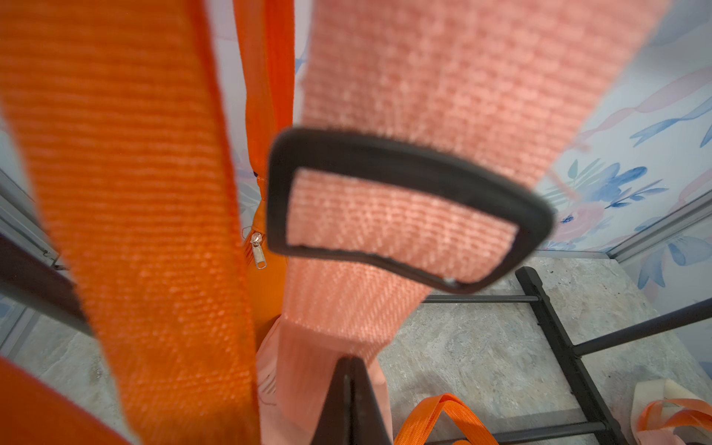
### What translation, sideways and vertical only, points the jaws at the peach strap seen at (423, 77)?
Right 1.3 cm, up 9.0 cm

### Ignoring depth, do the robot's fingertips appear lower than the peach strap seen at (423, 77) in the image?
Yes

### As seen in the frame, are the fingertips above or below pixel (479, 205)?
Below

